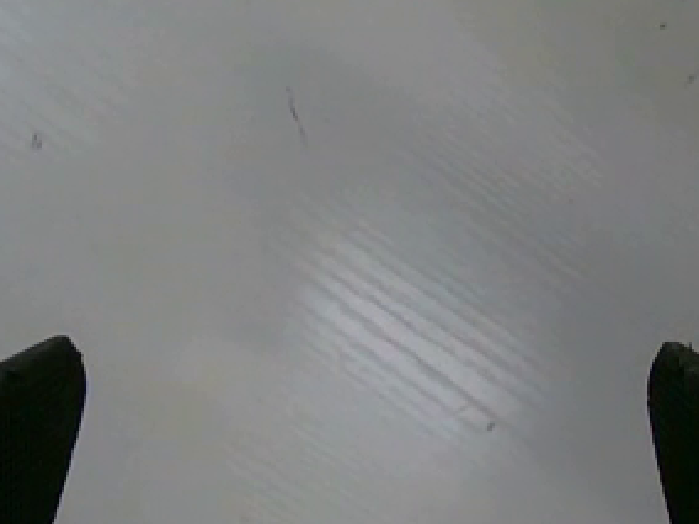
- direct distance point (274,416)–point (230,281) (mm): 49
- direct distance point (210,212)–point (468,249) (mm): 74
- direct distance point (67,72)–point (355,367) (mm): 119
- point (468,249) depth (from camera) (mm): 278
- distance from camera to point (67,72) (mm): 259
